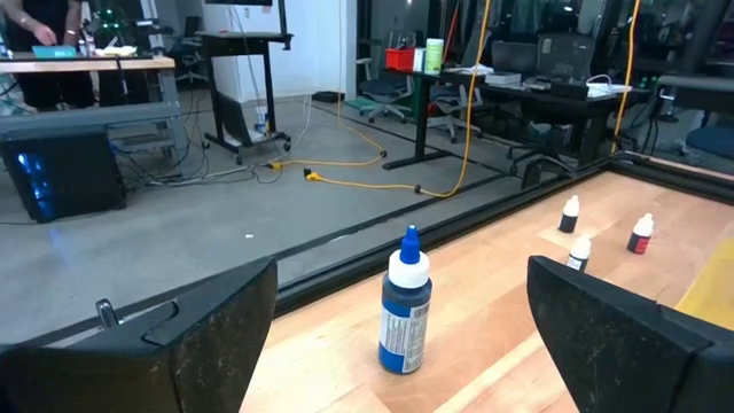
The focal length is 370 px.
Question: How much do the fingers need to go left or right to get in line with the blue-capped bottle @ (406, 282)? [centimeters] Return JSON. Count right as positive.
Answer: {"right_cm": 1.3}

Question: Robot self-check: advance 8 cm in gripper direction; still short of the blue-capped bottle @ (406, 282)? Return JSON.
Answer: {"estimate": true}

